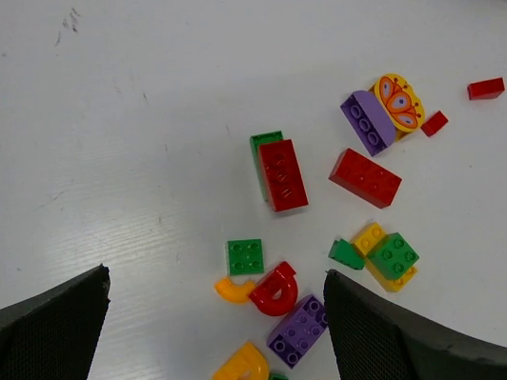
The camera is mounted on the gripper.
Reading the image from its top edge downward, does the yellow arch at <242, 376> come after the green brick at <246, 257>? yes
Which side of the photo, bottom or top, should a crop start from so that the green brick at <246, 257> disappears before the yellow arch? top
